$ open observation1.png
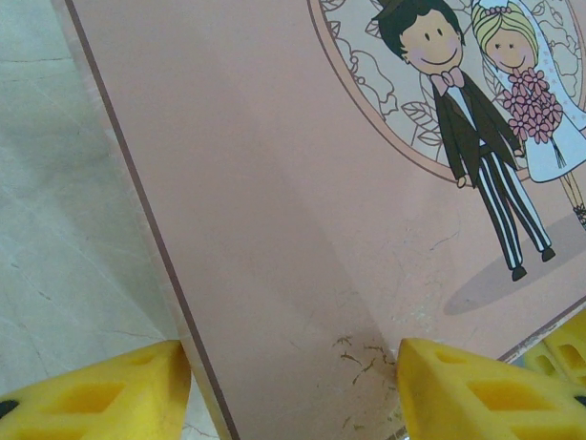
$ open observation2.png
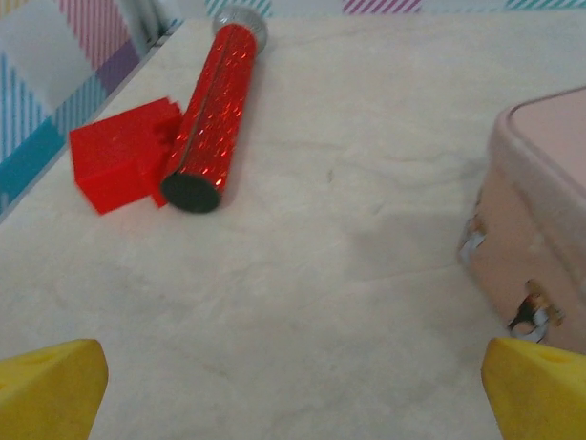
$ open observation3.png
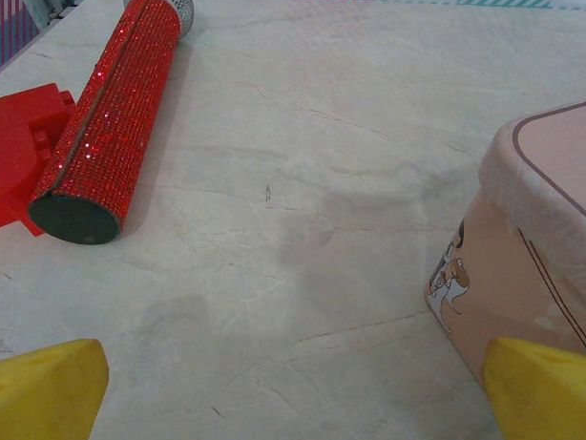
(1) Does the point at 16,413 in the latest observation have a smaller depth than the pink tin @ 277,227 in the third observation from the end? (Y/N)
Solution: Y.
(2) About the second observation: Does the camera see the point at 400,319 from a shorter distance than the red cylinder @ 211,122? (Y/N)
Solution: Y.
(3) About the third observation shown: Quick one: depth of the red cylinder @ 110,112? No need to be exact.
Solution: About 19 centimeters.
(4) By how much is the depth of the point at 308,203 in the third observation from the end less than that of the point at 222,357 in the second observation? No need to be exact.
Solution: 9 centimeters.
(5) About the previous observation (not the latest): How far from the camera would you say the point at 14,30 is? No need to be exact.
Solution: About 33 centimeters.
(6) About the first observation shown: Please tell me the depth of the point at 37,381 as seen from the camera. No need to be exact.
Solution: About 14 centimeters.
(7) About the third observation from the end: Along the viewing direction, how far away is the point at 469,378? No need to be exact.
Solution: About 7 centimeters.
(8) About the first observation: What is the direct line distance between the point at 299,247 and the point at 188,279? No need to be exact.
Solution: About 3 centimeters.
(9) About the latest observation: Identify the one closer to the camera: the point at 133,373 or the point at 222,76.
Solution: The point at 133,373.
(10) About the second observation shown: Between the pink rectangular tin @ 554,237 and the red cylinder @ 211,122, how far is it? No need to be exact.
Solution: About 20 centimeters.
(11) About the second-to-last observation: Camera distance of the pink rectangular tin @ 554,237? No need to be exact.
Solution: About 13 centimeters.
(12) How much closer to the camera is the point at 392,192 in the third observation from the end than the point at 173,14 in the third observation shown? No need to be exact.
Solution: 16 centimeters.
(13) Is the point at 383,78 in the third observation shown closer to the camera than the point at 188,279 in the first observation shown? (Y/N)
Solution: N.
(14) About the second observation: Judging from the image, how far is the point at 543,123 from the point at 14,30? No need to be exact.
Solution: About 42 centimeters.
